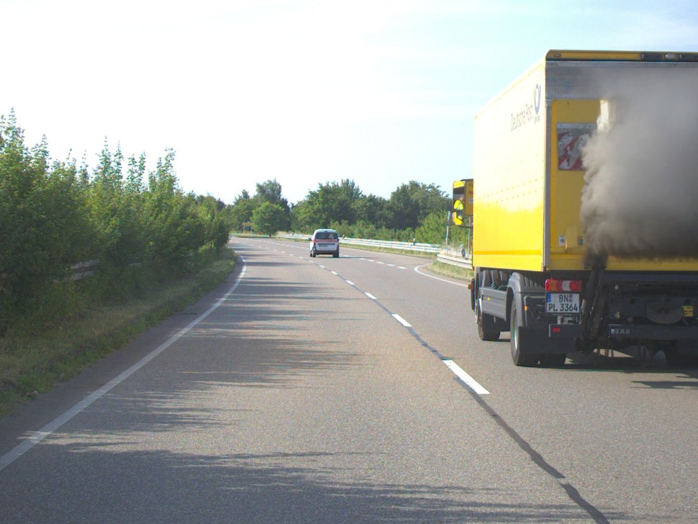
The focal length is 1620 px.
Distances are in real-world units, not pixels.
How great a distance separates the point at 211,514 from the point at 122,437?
3.38m

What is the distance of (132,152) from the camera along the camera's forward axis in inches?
1319

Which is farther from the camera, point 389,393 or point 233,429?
point 389,393

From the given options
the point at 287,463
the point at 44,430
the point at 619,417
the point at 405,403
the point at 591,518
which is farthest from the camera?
the point at 405,403

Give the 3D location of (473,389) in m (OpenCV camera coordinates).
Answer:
(1.25, 1.27, 16.30)

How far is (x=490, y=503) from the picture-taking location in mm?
9361

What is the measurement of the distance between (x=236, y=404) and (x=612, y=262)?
12.5 ft

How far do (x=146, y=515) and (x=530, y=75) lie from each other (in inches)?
304

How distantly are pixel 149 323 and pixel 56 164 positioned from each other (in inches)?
148

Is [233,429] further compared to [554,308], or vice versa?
[554,308]

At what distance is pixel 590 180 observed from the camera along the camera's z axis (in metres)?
15.1

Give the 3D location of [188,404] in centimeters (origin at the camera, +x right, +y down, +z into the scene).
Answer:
(-144, 128, 1453)

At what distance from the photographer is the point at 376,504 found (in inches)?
367

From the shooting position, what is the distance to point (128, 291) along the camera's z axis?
29.9 meters

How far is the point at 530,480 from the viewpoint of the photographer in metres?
10.2

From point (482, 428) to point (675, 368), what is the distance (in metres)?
5.09

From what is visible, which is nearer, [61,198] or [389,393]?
[389,393]

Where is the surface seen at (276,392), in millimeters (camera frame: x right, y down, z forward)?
(-717, 1273, 15948)

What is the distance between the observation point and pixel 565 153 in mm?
15511

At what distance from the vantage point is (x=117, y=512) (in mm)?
8942

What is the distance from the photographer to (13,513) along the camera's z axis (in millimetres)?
8890

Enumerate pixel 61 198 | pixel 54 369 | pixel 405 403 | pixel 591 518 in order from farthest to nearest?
pixel 61 198
pixel 54 369
pixel 405 403
pixel 591 518

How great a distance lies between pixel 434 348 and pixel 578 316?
7129 millimetres
